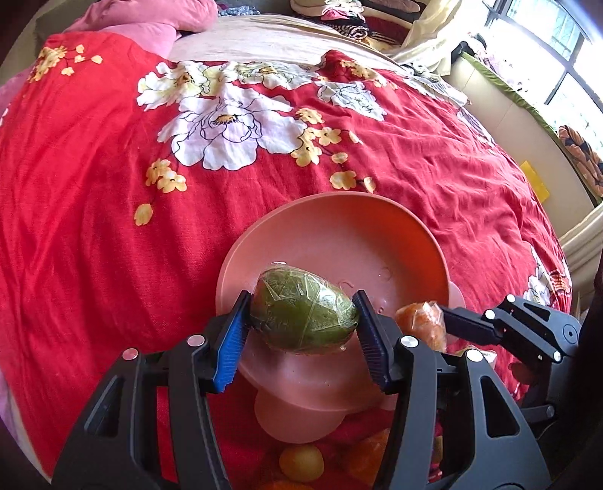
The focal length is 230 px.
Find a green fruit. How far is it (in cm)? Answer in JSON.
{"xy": [298, 312], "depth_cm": 9.2}
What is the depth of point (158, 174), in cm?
15.2
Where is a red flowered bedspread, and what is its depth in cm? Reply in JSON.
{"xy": [139, 164], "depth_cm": 15.9}
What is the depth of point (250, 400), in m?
0.10
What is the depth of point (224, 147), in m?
0.18
